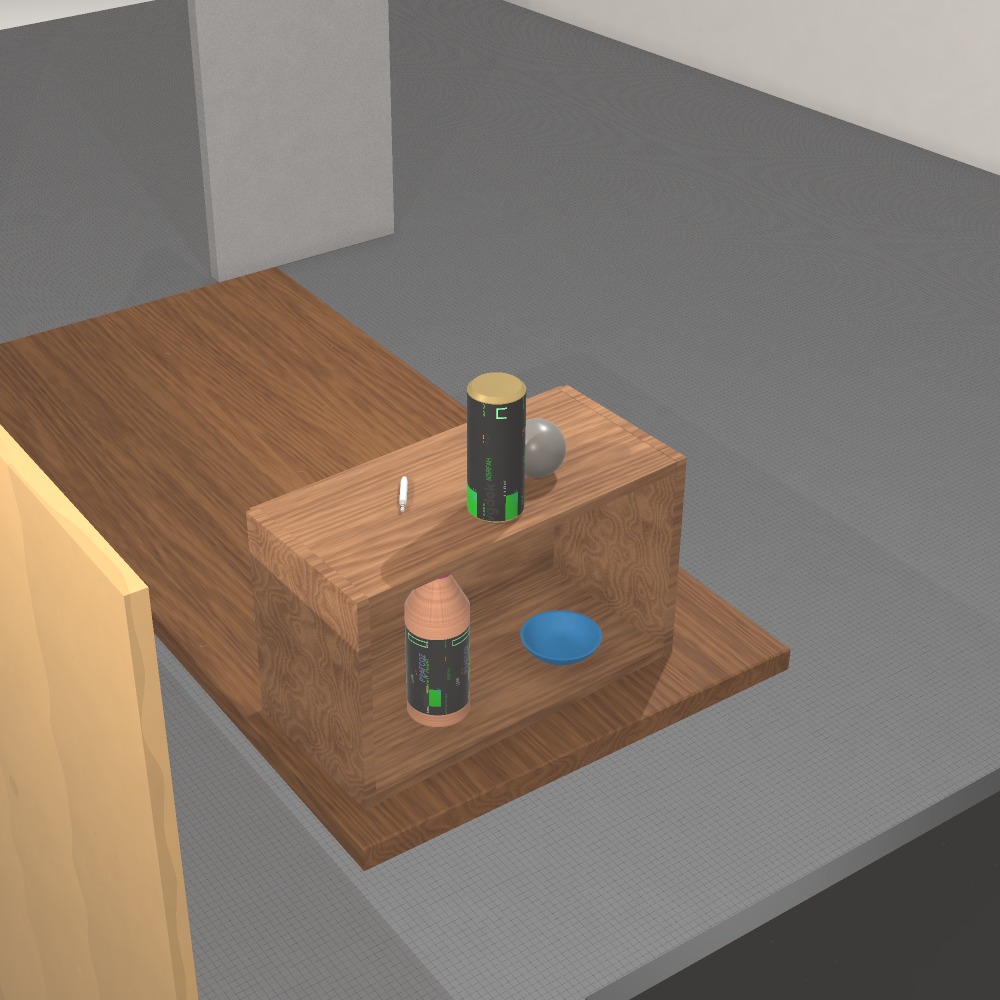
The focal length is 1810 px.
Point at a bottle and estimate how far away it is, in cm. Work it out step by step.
Location: (437, 653)
Endpoints: (405, 650), (469, 650)
Span in the image = 469 − 405 = 64 px
Real span ≈ 6.1 cm
Depth = focal length × real span / span in the image = 1810 × 6.1 / 64 = 172.5 cm
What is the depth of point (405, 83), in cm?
558.1
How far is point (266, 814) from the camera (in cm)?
285.6
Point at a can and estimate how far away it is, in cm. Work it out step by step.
Location: (496, 447)
Endpoints: (496, 372), (496, 523)
Span in the image = 523 − 372 = 151 px
Real span ≈ 14.1 cm
Depth = focal length × real span / span in the image = 1810 × 14.1 / 151 = 169.0 cm
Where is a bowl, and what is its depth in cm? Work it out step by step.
Location: (561, 637)
Endpoints: (521, 637), (601, 637)
Span in the image = 601 − 521 = 80 px
Real span ≈ 8.3 cm
Depth = focal length × real span / span in the image = 1810 × 8.3 / 80 = 187.8 cm
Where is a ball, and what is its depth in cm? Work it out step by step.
Location: (543, 448)
Endpoints: (545, 420), (545, 475)
Span in the image = 475 − 420 = 55 px
Real span ≈ 5.2 cm
Depth = focal length × real span / span in the image = 1810 × 5.2 / 55 = 171.1 cm
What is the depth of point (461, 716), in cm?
178.0
